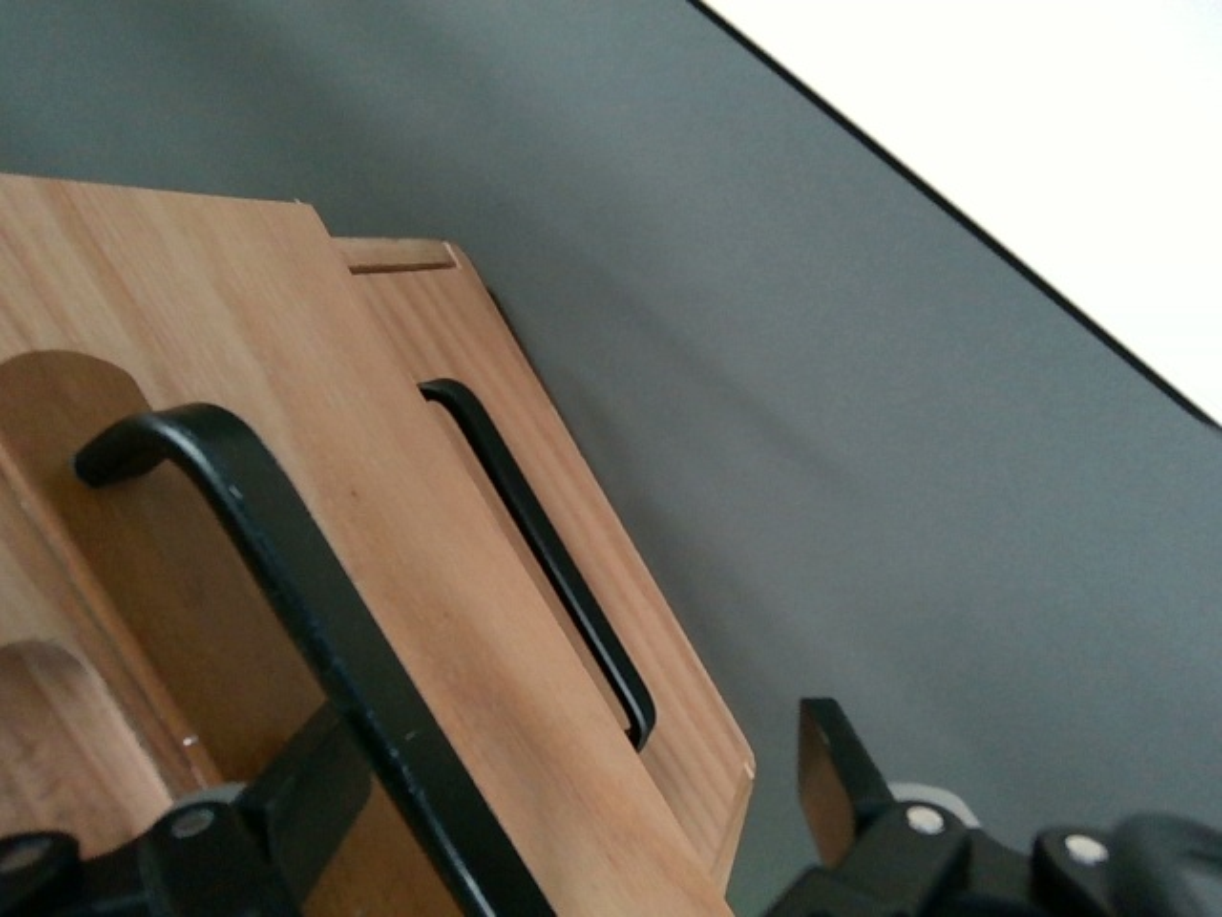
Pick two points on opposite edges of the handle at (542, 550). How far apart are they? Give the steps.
True size ~ 15.9 cm
Opposite edges: (440, 379), (650, 729)
Size in the image = sqrt((650 - 440)**2 + (729 - 379)**2) = 408 px
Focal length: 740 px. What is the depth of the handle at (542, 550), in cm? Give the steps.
Distance = focal length * true size / size in the image = 740 * 15.9 / 408 = 28.8 cm
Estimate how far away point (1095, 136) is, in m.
0.29
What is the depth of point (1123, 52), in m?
0.28
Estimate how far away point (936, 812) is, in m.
0.10
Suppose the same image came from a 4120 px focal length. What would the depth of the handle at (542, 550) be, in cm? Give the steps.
Distance = focal length * true size / size in the image = 4120 * 15.9 / 408 = 160.6 cm
